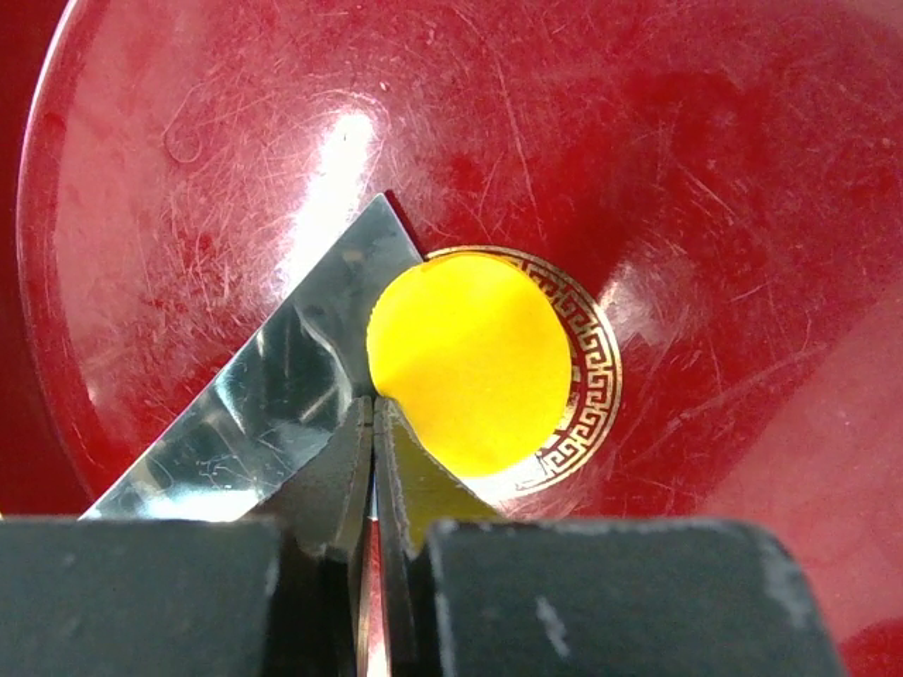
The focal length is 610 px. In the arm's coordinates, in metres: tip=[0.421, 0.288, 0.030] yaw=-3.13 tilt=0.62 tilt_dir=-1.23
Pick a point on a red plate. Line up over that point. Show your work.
Red plate: at (714, 155)
Spot straight below the gripper: (392, 384)
Error right in the image ≈ 0.071 m
Error up in the image ≈ 0.060 m
Image right, in the arm's axes = (cos(yaw), sin(yaw)) = (cos(-3.13), sin(-3.13)) = (-1.000, -0.012)
Image up, in the arm's axes = (-sin(yaw), cos(yaw)) = (0.012, -1.000)
Move = error right · image right + error up · image up = 0.071 · (-1.000, -0.012) + 0.060 · (0.012, -1.000) = (-0.070, -0.061) m
Goal = tip + move = (0.421, 0.288) + (-0.070, -0.061) = (0.351, 0.227) m
Distance to move = √((-0.070)² + (-0.061)²) = 0.093 m
Lined up before the move (within 0.02 m)? 0.093 ≥ 0.02, so no
